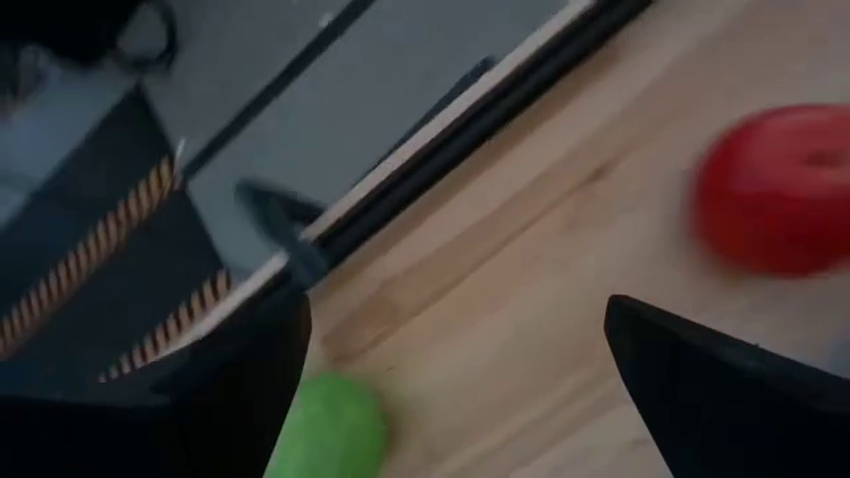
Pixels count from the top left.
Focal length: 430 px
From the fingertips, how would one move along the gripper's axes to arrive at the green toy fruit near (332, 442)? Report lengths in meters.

Left: 0.065 meters / down: 0.138 meters / forward: 0.096 meters

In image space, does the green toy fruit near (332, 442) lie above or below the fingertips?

Below

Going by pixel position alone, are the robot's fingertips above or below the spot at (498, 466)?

Above

